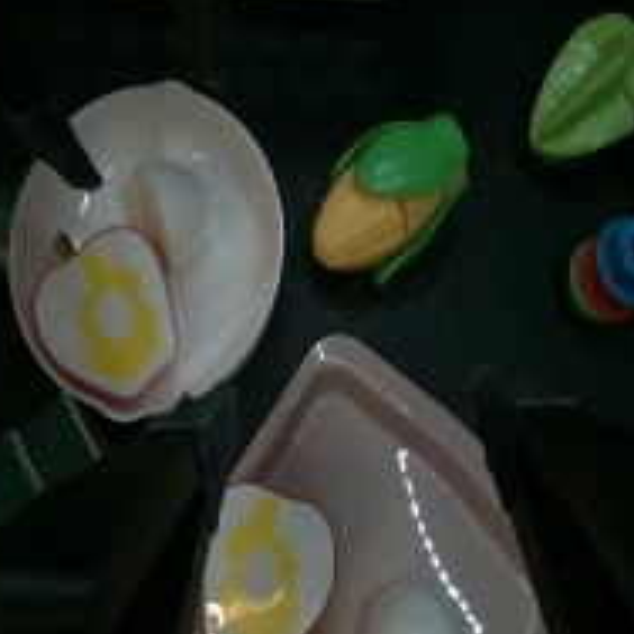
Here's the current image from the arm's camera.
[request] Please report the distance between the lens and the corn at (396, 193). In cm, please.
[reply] 24.3 centimeters.
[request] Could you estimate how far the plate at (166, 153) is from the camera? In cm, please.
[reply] 26.6 centimeters.
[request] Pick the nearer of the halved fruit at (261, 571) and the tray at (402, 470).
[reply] The halved fruit.
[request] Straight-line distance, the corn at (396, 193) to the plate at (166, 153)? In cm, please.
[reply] 11.5 centimeters.
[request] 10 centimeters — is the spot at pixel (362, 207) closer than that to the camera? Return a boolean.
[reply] False
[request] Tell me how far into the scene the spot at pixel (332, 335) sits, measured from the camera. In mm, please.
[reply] 252 millimeters.
